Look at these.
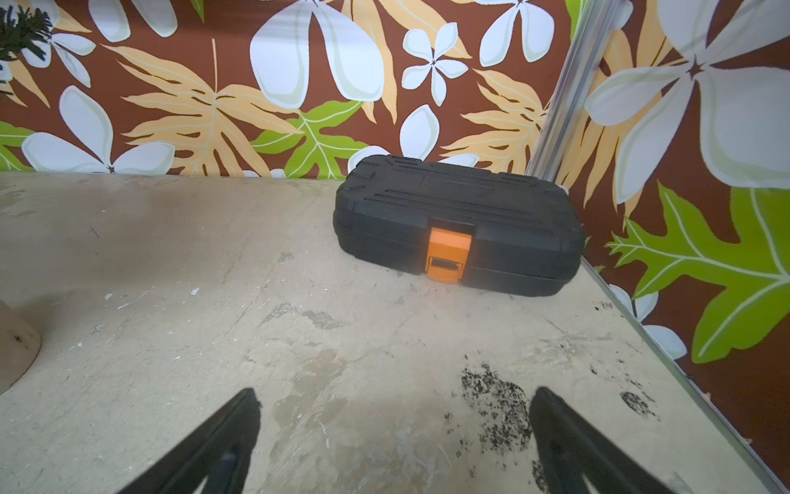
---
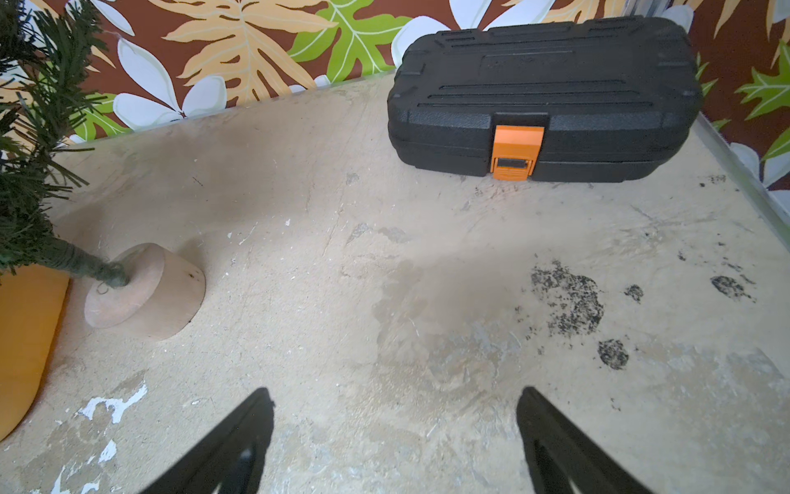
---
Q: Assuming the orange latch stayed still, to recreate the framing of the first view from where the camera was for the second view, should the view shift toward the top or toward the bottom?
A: toward the top
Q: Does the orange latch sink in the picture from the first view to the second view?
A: no
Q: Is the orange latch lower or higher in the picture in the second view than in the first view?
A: higher
